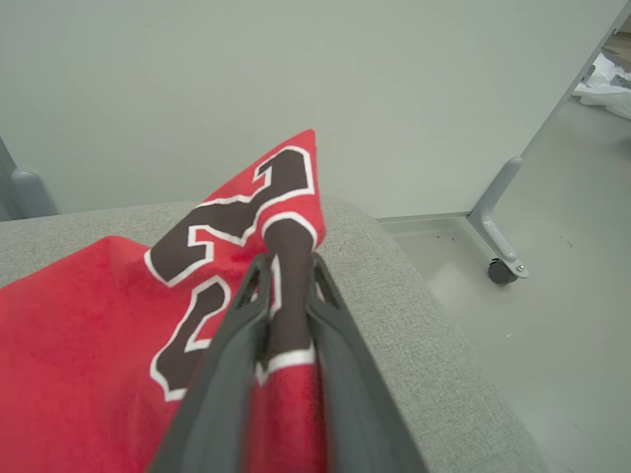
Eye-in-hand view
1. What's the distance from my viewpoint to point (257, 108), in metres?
~0.535 m
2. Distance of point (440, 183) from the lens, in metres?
~0.895 m
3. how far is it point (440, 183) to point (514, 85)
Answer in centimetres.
~26.5 cm
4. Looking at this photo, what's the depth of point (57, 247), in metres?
~0.230 m
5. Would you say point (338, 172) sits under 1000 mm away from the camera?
Yes
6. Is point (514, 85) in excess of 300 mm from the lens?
Yes
